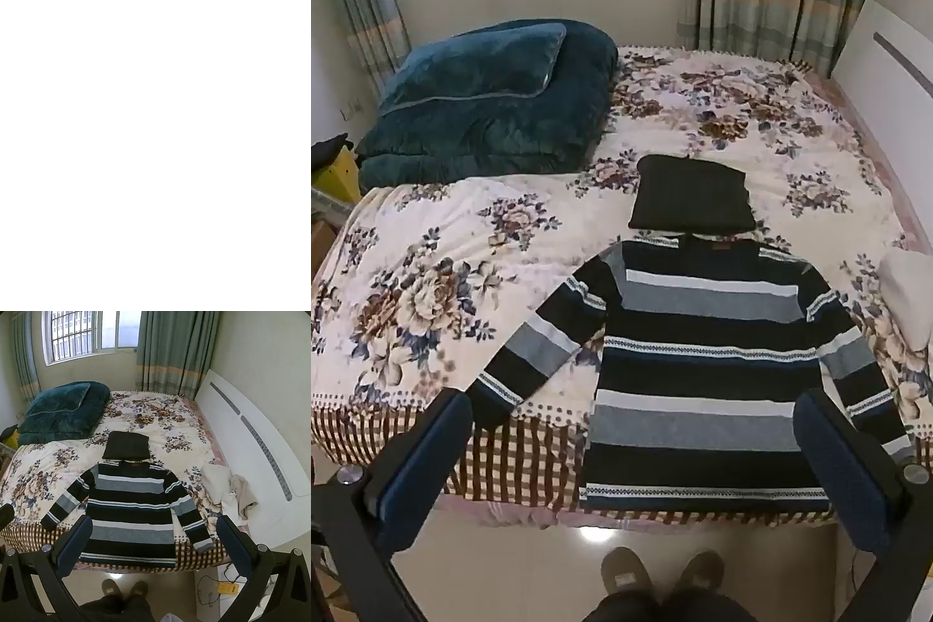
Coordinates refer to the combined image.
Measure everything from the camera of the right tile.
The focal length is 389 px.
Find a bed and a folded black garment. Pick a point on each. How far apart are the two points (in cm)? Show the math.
Bed: pixel (474, 252), depth ≈ 85.6 cm
Folded black garment: pixel (692, 198), depth ≈ 89.1 cm
Difference across the image ≈ 52.3 cm
Depth difference = 89.1 − 85.6 = 3.5 cm
Distance = √(difference across the image² + depth difference²) = √(52.3² + 3.5²) = 52.4 cm
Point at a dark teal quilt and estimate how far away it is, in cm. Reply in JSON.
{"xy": [487, 112], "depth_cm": 98.3}
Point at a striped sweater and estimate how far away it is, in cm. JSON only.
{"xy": [704, 373], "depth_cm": 67.2}
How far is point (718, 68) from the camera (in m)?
1.297
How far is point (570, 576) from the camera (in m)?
0.790
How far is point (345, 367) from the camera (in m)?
0.695
